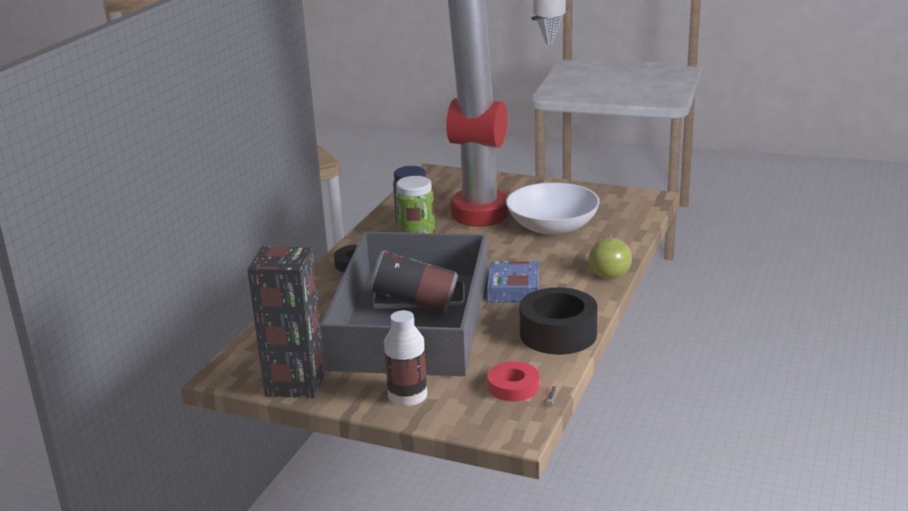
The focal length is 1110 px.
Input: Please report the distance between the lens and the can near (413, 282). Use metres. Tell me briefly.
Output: About 1.65m from the camera.
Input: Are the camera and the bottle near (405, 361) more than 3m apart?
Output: No
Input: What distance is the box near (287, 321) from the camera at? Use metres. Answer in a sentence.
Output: Its depth is about 1.46m.
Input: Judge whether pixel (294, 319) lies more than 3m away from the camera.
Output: No
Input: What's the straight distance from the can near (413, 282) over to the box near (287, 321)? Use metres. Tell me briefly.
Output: roughly 0.25m
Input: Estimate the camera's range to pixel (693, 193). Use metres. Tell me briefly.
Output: Looks like 3.61m.
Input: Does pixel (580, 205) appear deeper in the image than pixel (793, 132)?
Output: No
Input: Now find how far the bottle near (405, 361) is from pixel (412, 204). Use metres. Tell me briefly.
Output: About 0.47m, straight-line.
